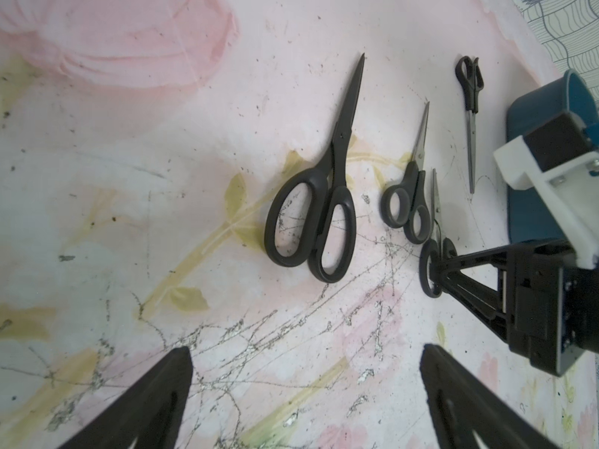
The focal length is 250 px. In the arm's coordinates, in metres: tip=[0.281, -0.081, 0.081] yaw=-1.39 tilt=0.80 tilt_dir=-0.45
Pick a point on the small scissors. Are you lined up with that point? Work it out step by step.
Small scissors: at (471, 78)
Where the gripper would land if lowered straight down: (249, 323)
Gap right in the image ~ 0.259 m
Gap up in the image ~ 0.234 m
Image right, in the arm's axes = (cos(yaw), sin(yaw)) = (cos(-1.39), sin(-1.39)) = (0.180, -0.984)
Image up, in the arm's axes = (-sin(yaw), cos(yaw)) = (0.984, 0.180)
Move = gap right * image right + gap up * image up = 0.259 * (0.180, -0.984) + 0.234 * (0.984, 0.180) = (0.277, -0.213) m
New position = tip + move = (0.281, -0.081) + (0.277, -0.213) = (0.558, -0.294) m
Distance to move = sqrt(0.277**2 + (-0.213)**2) = 0.349 m
Lined up (within 0.02 m)? 0.349 >= 0.02, so no
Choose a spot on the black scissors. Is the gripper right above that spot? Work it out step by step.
Black scissors: at (327, 198)
Where the gripper would land if lowered straight down: (249, 323)
Gap right in the image ~ 0.051 m
Gap up in the image ~ 0.075 m
Image right, in the arm's axes = (cos(yaw), sin(yaw)) = (cos(-1.39), sin(-1.39)) = (0.180, -0.984)
Image up, in the arm's axes = (-sin(yaw), cos(yaw)) = (0.984, 0.180)
Move = gap right * image right + gap up * image up = 0.051 * (0.180, -0.984) + 0.075 * (0.984, 0.180) = (0.083, -0.037) m
New position = tip + move = (0.281, -0.081) + (0.083, -0.037) = (0.364, -0.118) m
Distance to move = sqrt(0.083**2 + (-0.037)**2) = 0.091 m
Lined up (within 0.02 m)? 0.091 >= 0.02, so no
